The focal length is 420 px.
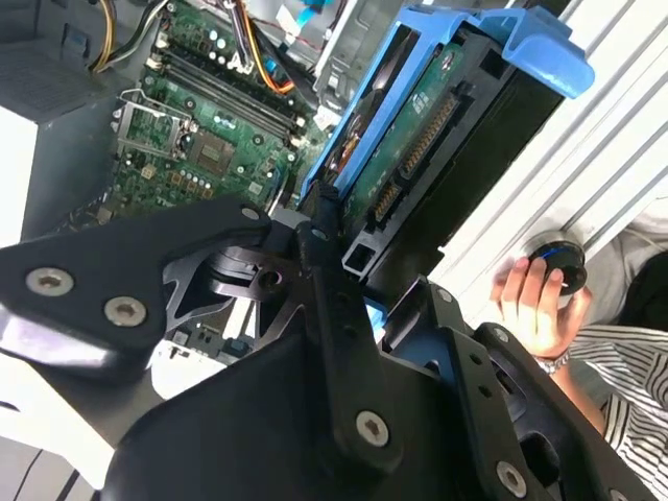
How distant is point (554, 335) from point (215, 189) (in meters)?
0.423

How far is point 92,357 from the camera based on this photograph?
0.061m

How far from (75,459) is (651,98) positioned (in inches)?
20.67

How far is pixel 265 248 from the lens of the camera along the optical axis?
11.4cm

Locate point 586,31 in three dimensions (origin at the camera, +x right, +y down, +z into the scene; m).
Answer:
(0.235, -0.200, 0.378)

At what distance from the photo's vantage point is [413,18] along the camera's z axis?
0.161m

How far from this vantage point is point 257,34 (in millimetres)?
334

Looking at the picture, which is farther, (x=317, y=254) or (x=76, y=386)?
(x=317, y=254)

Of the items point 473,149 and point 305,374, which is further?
point 473,149

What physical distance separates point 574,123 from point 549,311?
20.2 cm

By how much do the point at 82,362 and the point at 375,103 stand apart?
0.148 metres

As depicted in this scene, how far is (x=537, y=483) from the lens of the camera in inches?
2.70

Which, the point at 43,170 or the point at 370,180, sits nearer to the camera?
the point at 370,180

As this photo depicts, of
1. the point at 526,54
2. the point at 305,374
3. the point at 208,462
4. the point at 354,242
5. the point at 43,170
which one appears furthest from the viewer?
the point at 43,170

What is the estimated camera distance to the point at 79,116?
33.8 centimetres

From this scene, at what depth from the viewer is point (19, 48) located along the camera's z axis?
355mm

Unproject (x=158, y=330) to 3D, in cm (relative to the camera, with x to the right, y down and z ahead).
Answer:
(-2.8, 1.3, 6.7)

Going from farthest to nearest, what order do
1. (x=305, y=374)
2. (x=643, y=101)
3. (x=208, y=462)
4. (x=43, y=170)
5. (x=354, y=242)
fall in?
(x=643, y=101)
(x=43, y=170)
(x=354, y=242)
(x=305, y=374)
(x=208, y=462)

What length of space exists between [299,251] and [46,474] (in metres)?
1.557

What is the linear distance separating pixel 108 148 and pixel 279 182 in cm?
18.0

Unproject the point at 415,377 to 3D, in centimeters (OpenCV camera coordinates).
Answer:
(1.8, 2.7, 8.8)

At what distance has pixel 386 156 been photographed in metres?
0.135

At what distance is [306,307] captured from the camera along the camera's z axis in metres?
0.090
